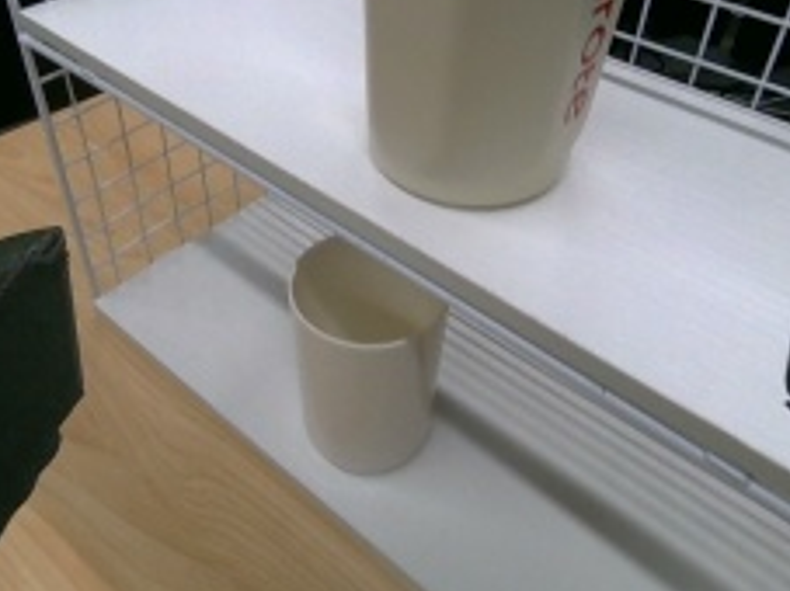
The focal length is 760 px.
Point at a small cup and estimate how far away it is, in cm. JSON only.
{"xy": [370, 370], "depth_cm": 30.9}
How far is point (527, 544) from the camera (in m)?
0.344
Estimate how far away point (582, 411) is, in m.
0.400
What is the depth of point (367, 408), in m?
0.329
